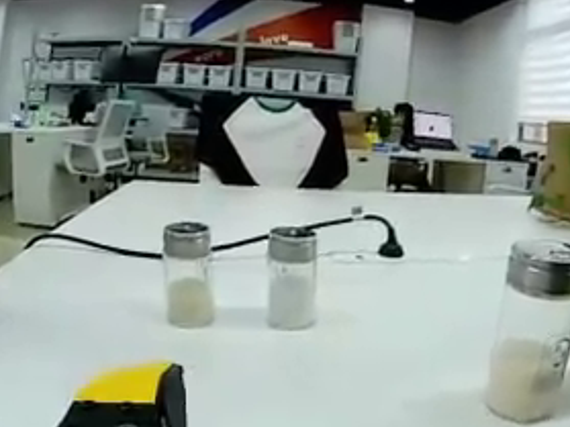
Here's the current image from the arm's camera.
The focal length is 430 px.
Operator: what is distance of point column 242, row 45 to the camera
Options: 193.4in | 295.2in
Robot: 193.4in
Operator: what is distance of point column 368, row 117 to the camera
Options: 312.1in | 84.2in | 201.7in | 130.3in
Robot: 130.3in
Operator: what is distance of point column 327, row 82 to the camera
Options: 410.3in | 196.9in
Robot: 196.9in
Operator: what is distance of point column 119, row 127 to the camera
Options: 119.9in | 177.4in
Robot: 119.9in
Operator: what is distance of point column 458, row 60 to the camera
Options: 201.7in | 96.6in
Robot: 201.7in
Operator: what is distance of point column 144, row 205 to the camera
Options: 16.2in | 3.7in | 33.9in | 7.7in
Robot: 33.9in
